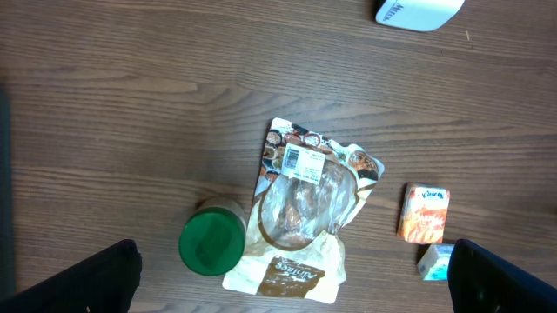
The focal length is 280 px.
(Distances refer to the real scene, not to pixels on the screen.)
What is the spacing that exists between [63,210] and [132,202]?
8.3 centimetres

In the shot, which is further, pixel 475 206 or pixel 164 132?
pixel 475 206

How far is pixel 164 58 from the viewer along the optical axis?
0.349 metres

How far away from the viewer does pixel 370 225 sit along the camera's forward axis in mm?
385

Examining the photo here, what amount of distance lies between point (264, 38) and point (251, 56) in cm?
2.7

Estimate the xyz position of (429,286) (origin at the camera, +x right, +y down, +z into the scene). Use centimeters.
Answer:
(21.2, 18.4, 39.8)

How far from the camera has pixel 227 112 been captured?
1.179ft

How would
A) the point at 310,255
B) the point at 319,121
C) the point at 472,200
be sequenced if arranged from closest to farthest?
the point at 310,255
the point at 319,121
the point at 472,200

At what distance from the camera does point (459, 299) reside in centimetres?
8.0

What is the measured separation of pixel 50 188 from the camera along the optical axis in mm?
342

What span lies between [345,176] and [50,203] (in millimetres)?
365

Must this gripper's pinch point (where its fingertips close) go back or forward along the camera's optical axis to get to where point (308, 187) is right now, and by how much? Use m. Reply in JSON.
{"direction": "forward", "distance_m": 0.253}

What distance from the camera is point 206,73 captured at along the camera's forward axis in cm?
35.5

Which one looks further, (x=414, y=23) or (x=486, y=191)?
(x=486, y=191)

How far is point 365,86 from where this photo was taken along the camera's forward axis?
377mm

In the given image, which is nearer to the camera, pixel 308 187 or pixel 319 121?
pixel 308 187

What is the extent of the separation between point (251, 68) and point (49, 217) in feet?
1.022

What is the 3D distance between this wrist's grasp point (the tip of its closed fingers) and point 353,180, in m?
0.275

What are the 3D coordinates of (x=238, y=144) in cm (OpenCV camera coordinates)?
(-5.4, -1.6, 36.2)

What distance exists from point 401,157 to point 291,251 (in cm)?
19.5

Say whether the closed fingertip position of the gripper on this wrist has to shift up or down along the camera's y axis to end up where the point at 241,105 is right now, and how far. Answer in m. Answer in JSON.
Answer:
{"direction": "up", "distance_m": 0.099}

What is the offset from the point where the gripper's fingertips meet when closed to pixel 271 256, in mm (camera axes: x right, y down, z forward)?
(-10, 85, 243)

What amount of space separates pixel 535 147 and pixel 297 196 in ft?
1.182

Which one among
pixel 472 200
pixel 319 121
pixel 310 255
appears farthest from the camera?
pixel 472 200

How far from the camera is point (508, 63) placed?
1.302ft

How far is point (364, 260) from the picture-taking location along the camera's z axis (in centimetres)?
38.6

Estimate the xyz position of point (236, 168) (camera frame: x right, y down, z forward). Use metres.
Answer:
(-0.056, 0.014, 0.363)
